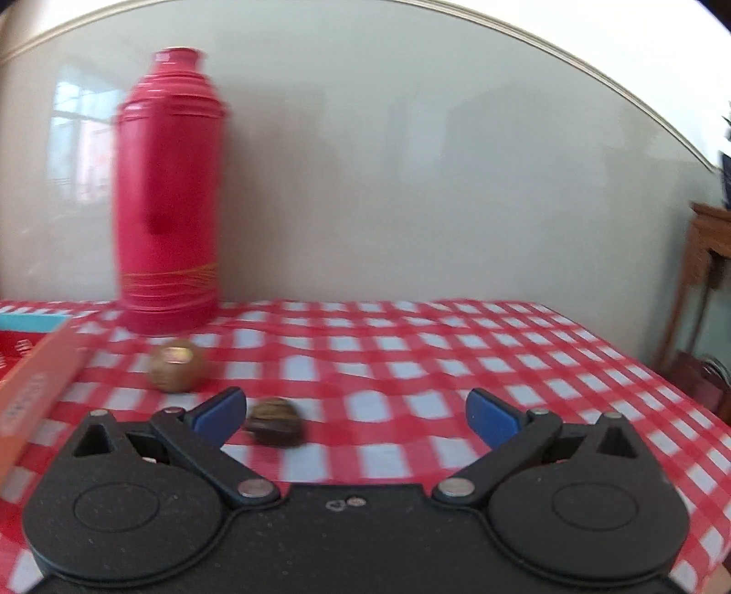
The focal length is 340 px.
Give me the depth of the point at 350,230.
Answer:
I'd estimate 516 mm.
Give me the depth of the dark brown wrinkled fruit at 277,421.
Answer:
I'd estimate 218 mm.
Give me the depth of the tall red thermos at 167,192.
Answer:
I'd estimate 310 mm.
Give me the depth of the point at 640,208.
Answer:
I'd estimate 607 mm.
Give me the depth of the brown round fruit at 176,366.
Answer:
I'd estimate 252 mm.
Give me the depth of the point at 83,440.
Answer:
I'd estimate 61 mm.
